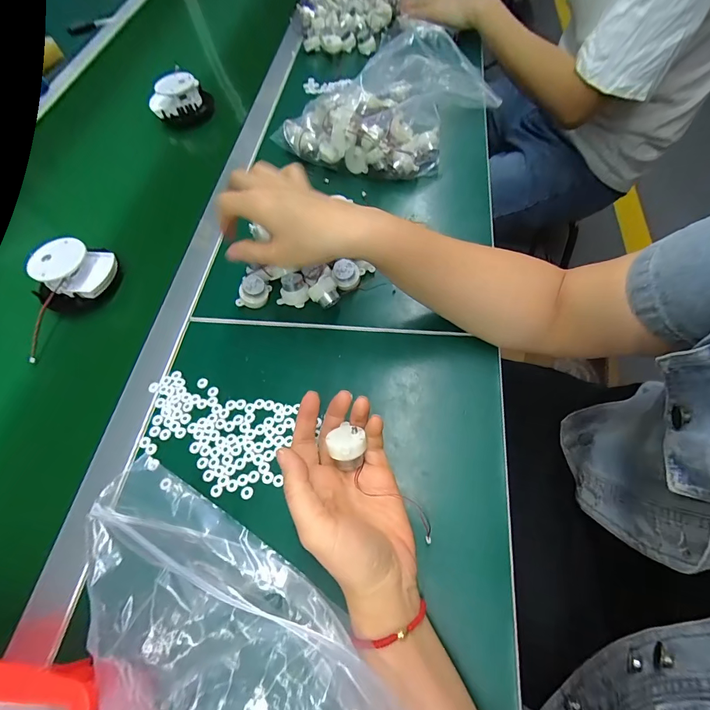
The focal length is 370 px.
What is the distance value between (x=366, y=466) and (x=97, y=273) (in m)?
0.399

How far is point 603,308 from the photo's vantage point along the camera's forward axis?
12.44 inches

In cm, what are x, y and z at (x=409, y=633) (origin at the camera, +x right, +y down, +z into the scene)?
(3.5, 17.7, 22.7)

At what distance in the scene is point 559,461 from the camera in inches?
17.52

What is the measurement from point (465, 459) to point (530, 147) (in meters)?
0.752

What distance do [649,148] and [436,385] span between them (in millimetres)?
732

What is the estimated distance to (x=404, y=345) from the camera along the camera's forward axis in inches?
15.74

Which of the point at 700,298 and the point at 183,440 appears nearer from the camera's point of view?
the point at 700,298

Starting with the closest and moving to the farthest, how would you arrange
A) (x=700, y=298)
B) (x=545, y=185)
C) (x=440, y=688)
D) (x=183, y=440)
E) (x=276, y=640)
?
1. (x=276, y=640)
2. (x=440, y=688)
3. (x=700, y=298)
4. (x=183, y=440)
5. (x=545, y=185)

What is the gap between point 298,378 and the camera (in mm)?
393

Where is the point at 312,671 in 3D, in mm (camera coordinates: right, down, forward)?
(-19, 145, 165)

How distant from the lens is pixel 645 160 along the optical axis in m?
0.725

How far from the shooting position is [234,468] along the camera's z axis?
34.7 centimetres

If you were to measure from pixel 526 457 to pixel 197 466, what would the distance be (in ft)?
1.243

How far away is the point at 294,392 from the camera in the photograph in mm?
385

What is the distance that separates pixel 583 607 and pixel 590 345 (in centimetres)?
26.7

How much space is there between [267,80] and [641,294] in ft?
2.644

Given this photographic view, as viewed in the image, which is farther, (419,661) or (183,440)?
(183,440)

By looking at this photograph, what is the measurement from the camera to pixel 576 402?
479 millimetres

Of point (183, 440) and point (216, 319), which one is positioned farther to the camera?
point (216, 319)

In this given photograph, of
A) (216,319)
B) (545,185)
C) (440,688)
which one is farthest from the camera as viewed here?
(545,185)

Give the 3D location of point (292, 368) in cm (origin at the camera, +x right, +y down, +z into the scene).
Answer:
(-6.5, 1.6, 39.9)

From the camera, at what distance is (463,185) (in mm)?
538
